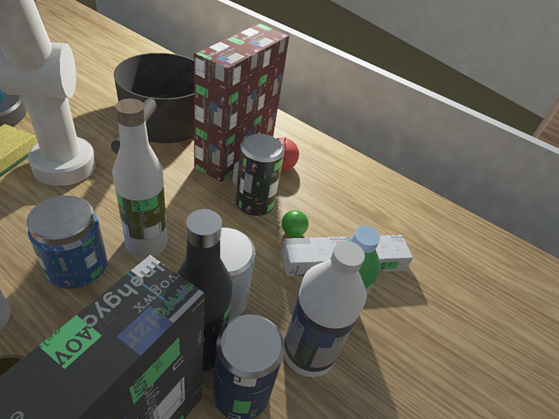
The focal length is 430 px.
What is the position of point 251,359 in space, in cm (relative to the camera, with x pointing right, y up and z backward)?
(-2.6, -14.0, -39.7)

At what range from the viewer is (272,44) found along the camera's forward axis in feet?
2.179

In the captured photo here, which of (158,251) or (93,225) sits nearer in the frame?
(93,225)

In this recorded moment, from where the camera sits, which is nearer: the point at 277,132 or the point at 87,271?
the point at 87,271

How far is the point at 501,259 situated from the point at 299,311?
0.428 meters

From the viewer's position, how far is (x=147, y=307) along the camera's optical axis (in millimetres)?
317

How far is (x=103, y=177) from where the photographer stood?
0.708m

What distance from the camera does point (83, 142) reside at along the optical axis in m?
0.711

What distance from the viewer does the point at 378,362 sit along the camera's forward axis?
21.48 inches

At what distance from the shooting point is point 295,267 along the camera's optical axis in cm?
60.5

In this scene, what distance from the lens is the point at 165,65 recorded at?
2.810 feet

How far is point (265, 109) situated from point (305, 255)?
286mm

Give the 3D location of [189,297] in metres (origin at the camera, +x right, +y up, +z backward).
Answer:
(-0.070, -0.068, -0.328)

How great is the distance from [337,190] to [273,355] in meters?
0.420

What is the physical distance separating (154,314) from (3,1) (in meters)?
0.395

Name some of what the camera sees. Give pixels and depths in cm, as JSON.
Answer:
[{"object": "can", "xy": [258, 174], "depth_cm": 62.6}, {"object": "pot", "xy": [159, 84], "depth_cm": 88.0}, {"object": "jar", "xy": [67, 241], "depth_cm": 49.4}]

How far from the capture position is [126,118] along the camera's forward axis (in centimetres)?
45.9

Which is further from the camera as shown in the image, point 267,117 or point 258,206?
point 267,117
